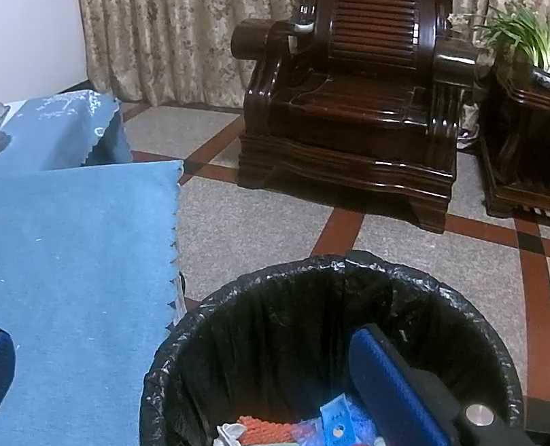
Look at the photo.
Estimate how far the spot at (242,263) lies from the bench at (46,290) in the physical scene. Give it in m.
Approximately 0.837 m.

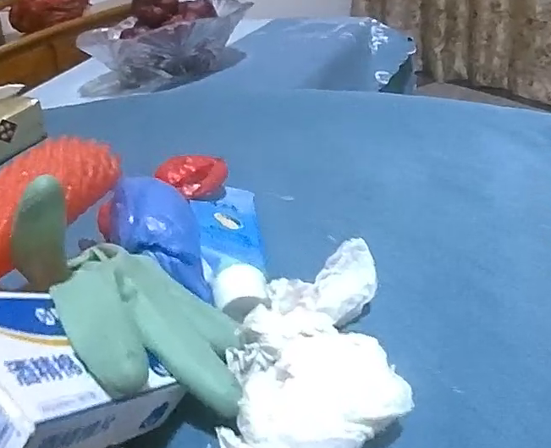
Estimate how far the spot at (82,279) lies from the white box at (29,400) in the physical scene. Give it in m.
Approximately 0.072 m.

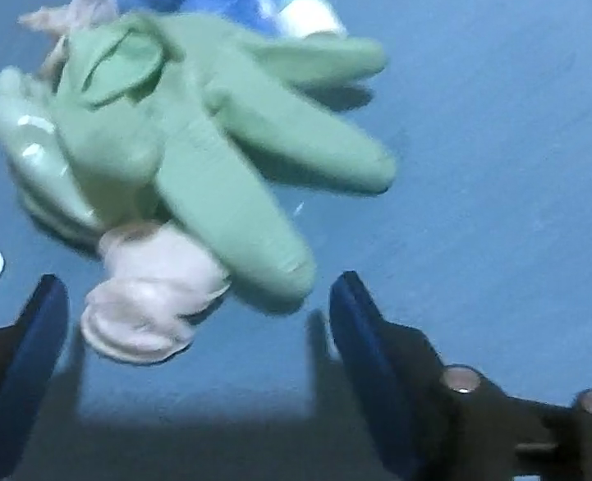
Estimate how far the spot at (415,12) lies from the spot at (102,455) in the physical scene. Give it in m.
Approximately 0.236 m.

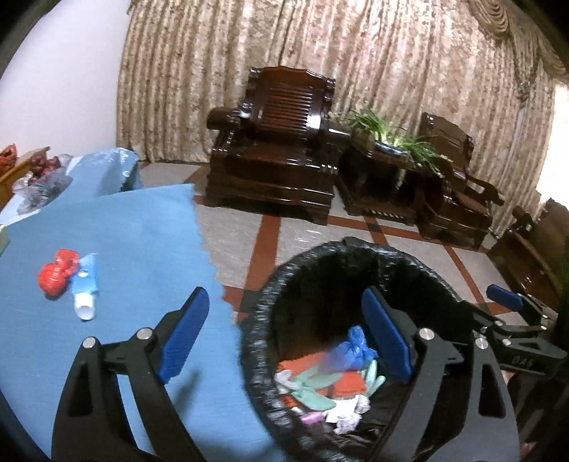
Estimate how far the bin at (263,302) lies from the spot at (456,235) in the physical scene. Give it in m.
Approximately 1.992 m.

